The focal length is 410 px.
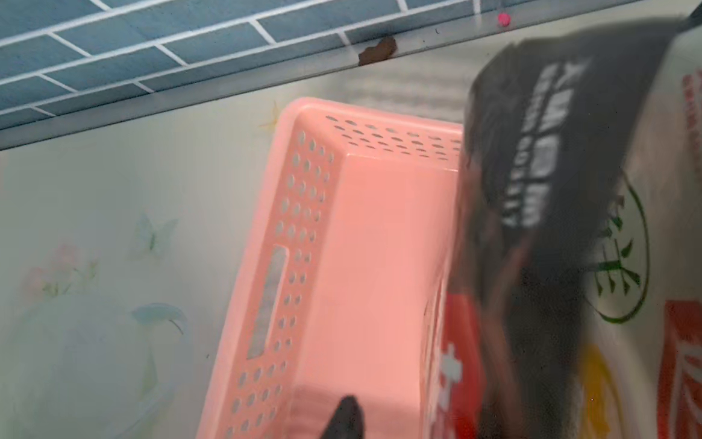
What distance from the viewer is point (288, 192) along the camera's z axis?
284 millimetres

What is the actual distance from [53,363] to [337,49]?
367 millimetres

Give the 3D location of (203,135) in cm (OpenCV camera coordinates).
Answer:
(-13.6, -7.7, 40.6)

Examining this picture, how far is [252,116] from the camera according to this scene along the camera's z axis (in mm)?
391

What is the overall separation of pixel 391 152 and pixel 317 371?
16.7 centimetres

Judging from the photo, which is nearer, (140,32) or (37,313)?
(140,32)

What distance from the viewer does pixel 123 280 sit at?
40.7 cm

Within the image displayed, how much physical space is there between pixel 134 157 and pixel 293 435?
0.284 m

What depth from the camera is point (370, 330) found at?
1.055 ft

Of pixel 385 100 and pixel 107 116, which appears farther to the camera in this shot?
pixel 107 116

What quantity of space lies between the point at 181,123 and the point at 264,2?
15.1 cm

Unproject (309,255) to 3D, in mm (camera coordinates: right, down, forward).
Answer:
(-29, 24, 324)

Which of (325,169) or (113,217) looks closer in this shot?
(325,169)

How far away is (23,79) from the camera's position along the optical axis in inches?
16.47

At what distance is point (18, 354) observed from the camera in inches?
17.04

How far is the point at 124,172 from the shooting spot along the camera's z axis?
43.0 centimetres

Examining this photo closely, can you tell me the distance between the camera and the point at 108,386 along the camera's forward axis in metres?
0.394

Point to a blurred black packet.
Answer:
(521,211)

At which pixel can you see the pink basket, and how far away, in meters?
(327, 243), 0.342 meters
